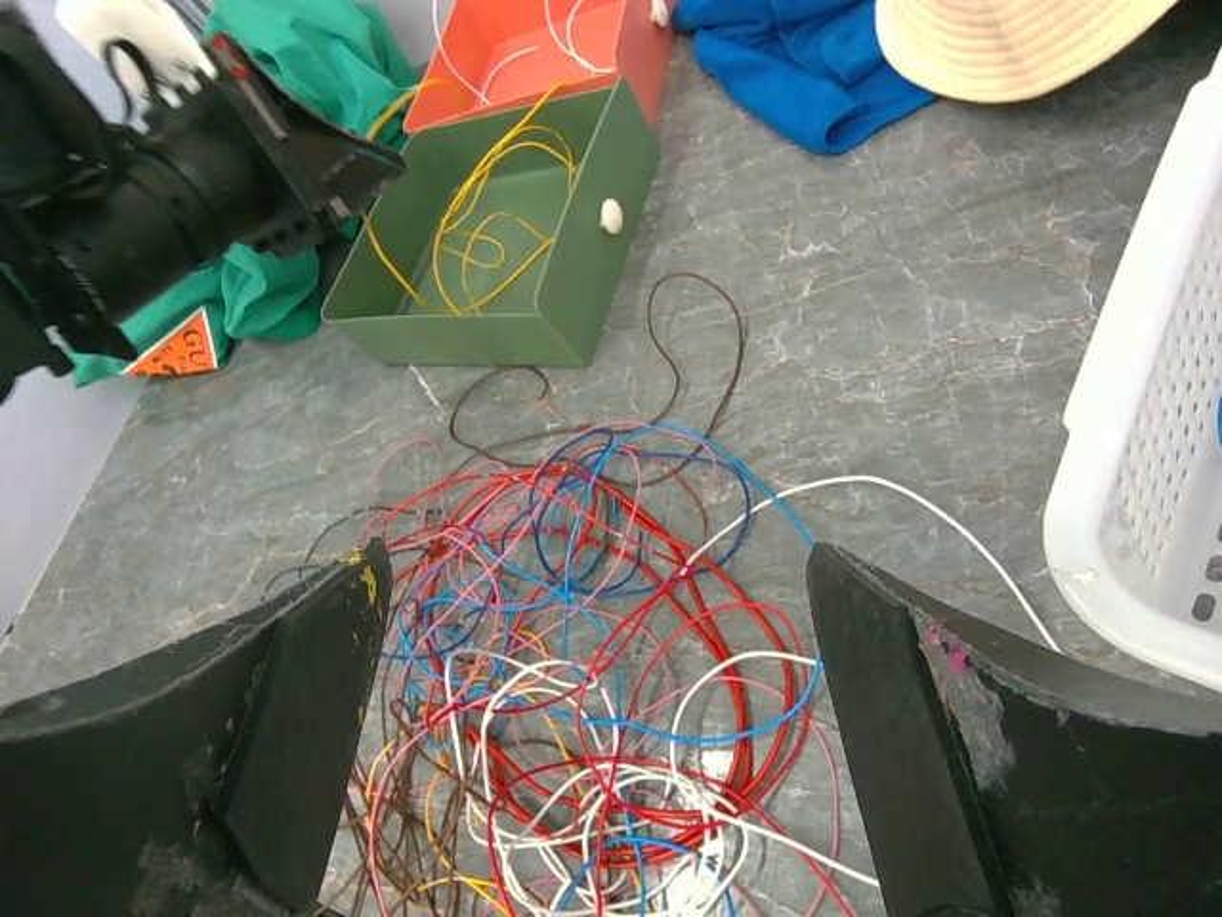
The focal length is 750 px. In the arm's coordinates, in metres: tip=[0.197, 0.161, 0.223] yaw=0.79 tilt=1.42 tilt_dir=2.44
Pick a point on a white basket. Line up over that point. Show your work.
White basket: pixel (1135, 505)
Spot straight below the gripper: (828, 738)
Offset right in the picture ~ 0.122 m
Offset up in the picture ~ 0.050 m
Picture right, in the arm's axes = (cos(yaw), sin(yaw)) = (cos(0.79), sin(0.79)) = (0.704, 0.710)
Picture up, in the arm's axes = (-sin(yaw), cos(yaw)) = (-0.710, 0.704)
Move = offset right * picture right + offset up * picture up = 0.122 * (0.704, 0.710) + 0.050 * (-0.710, 0.704) = (0.050, 0.122) m
New position = tip + move = (0.197, 0.161) + (0.050, 0.122) = (0.247, 0.283) m
Length of the move = sqrt(0.050**2 + 0.122**2) = 0.132 m
Lined up before the move (within 0.02 m)? 0.132 >= 0.02, so no
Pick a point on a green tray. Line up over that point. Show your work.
Green tray: pixel (545, 323)
Spot straight below the gripper: (828, 738)
Offset right in the picture ~ -0.114 m
Offset up in the picture ~ 0.228 m
Picture right, in the arm's axes = (cos(yaw), sin(yaw)) = (cos(0.79), sin(0.79)) = (0.704, 0.710)
Picture up, in the arm's axes = (-sin(yaw), cos(yaw)) = (-0.710, 0.704)
Move = offset right * picture right + offset up * picture up = -0.114 * (0.704, 0.710) + 0.228 * (-0.710, 0.704) = (-0.242, 0.080) m
New position = tip + move = (0.197, 0.161) + (-0.242, 0.080) = (-0.045, 0.241) m
Length of the move = sqrt((-0.242)**2 + 0.080**2) = 0.255 m
Lined up before the move (within 0.02 m)? 0.255 >= 0.02, so no
